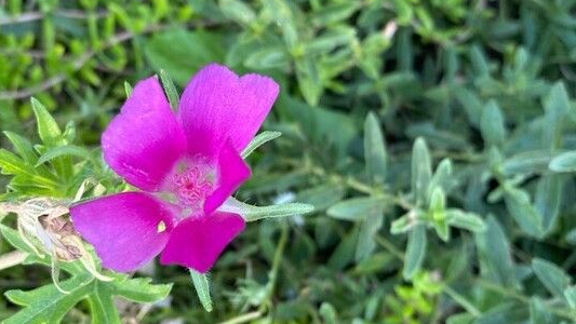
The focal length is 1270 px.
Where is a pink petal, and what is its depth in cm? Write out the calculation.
Pixel: (144, 137)
Opposite edges: (137, 187), (152, 78)
Span in pixels = √((152 − 137)² + (187 − 78)²) = 110 px
Real span ≈ 2.2 cm
Distance = focal length × real span ÷ span in pixels = 1270 × 2.2 ÷ 110 = 25.4 cm
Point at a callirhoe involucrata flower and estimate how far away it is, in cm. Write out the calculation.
Pixel: (176, 172)
Opposite edges: (114, 269), (245, 75)
Span in pixels = √((245 − 114)² + (269 − 75)²) = 234 px
Real span ≈ 4.8 cm
Distance = focal length × real span ÷ span in pixels = 1270 × 4.8 ÷ 234 = 26.1 cm
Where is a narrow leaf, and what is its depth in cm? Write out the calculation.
Pixel: (374, 150)
Opposite edges: (371, 112), (378, 183)
Span in pixels = √((378 − 371)² + (183 − 112)²) = 71 px
Real span ≈ 2.0 cm
Distance = focal length × real span ÷ span in pixels = 1270 × 2.0 ÷ 71 = 35.8 cm
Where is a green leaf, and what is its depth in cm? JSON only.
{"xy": [62, 302], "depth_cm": 28.7}
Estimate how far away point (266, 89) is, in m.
0.255
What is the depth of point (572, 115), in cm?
35.4
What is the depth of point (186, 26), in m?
0.417
